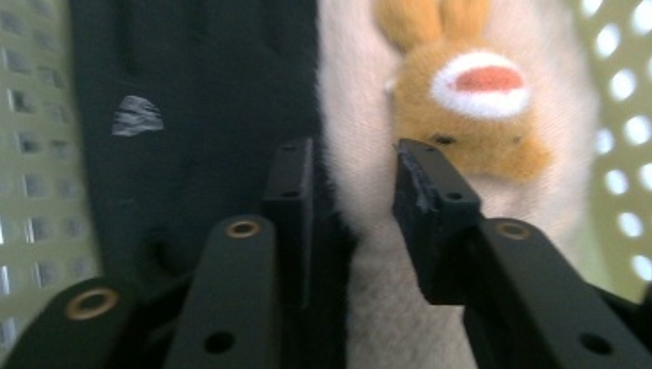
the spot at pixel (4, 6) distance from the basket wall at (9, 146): 0.054 meters
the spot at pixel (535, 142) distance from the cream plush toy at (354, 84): 0.057 meters
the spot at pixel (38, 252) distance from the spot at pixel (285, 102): 0.095 meters
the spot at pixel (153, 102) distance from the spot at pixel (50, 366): 0.102 meters
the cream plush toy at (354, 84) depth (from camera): 0.119 meters
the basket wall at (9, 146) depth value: 0.127 meters
